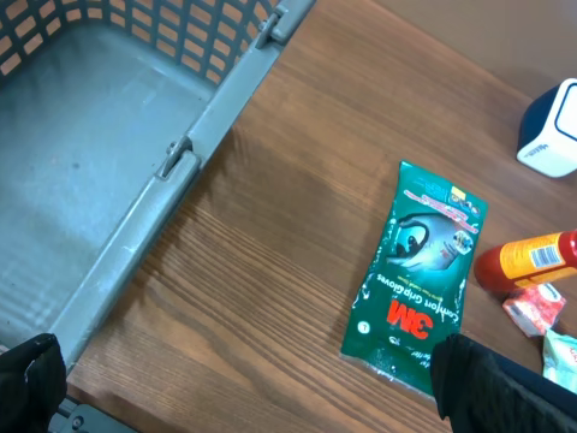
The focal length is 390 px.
Question: From the camera's point of view, is the surface at (153,339) or the surface at (386,238) farther away?
Answer: The surface at (386,238)

Question: From the camera's point of view, is the surface at (483,46) or the surface at (216,351) farther away?
Answer: The surface at (483,46)

Question: From the camera's point of view, is the surface at (192,337) or the surface at (362,227) farther away?
Answer: The surface at (362,227)

Question: What's the distance between the surface at (216,351) and the surface at (386,238)?
Answer: 250 millimeters

Question: Measure how far the surface at (147,76) and the surface at (192,337) are from each other.
Answer: 315 millimeters

Question: Quick sanity check: the surface at (147,76) more than 200 millimeters out from the camera? Reply YES or NO.
Answer: YES

